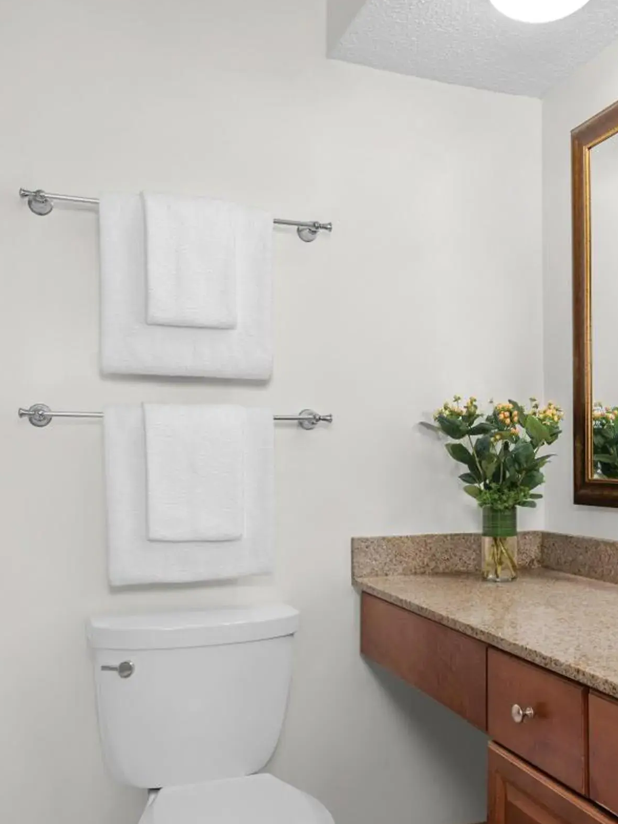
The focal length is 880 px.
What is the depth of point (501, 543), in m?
2.15
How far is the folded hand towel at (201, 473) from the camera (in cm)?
196.1
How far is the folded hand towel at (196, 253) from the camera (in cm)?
197.3
